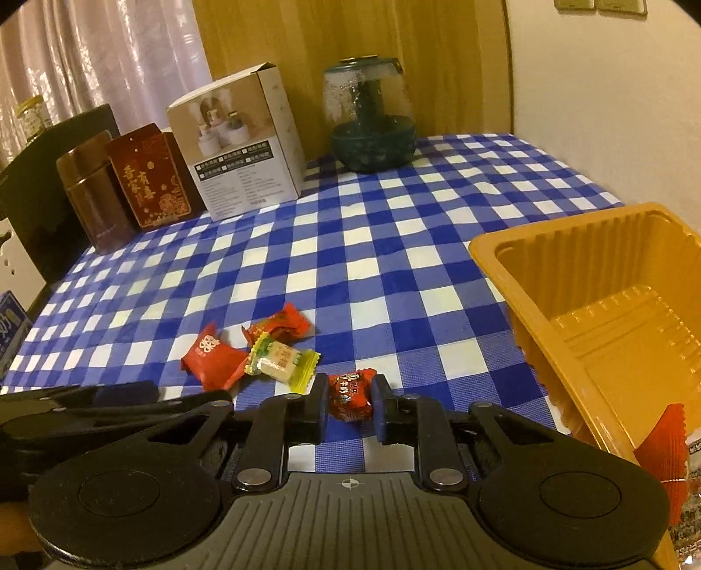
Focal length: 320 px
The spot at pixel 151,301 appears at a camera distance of 31.6 centimeters.
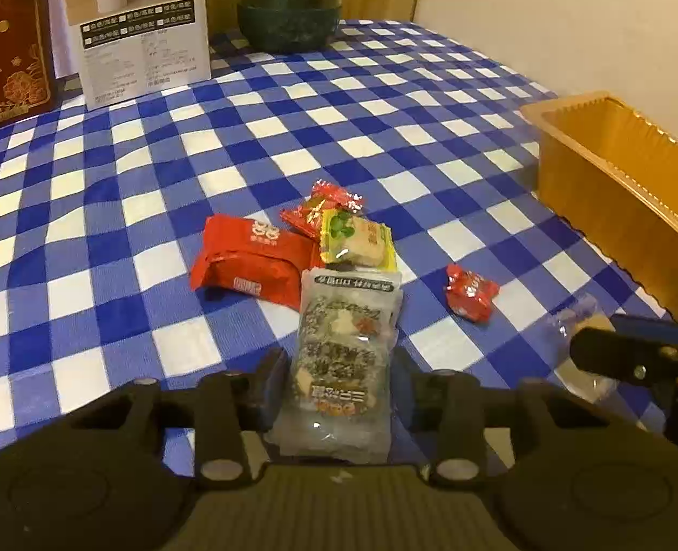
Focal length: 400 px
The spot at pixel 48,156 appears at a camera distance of 25.9 centimeters.
